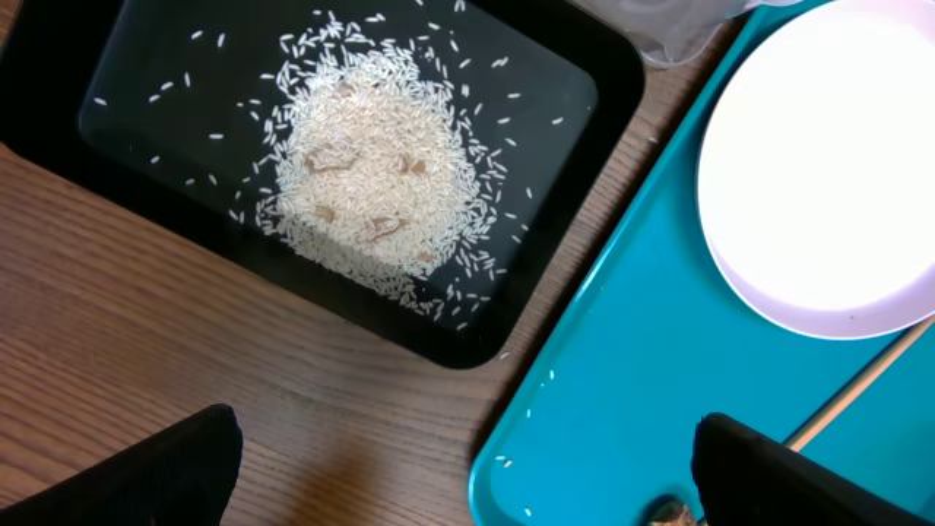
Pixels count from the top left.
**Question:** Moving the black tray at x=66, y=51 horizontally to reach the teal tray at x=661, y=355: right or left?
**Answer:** right

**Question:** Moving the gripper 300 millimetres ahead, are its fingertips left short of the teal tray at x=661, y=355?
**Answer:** no

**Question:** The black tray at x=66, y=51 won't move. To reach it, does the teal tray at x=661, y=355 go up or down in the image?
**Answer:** up

